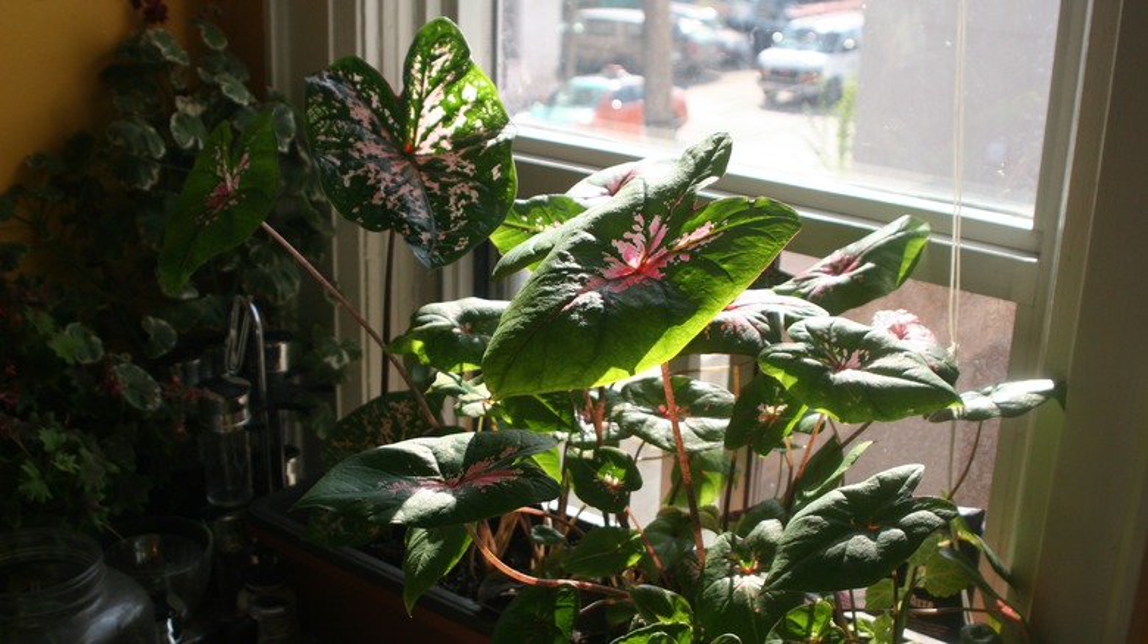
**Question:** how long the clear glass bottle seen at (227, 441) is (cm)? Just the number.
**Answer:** 11.3

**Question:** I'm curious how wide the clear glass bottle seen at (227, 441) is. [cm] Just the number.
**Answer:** 4.3

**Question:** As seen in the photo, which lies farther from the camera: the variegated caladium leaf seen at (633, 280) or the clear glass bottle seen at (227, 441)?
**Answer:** clear glass bottle

